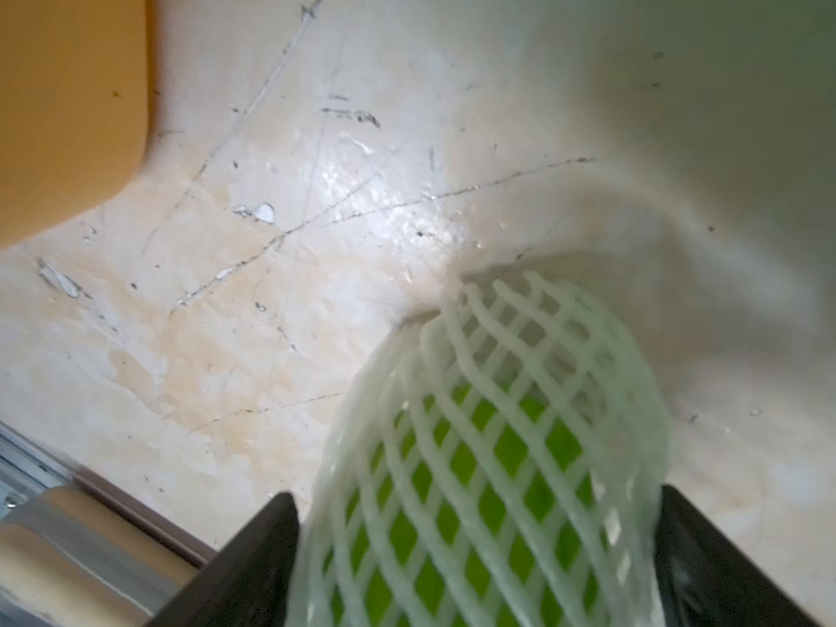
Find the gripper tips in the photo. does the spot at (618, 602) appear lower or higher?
lower
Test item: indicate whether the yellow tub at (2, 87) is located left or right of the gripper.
left
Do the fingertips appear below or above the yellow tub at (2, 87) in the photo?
below
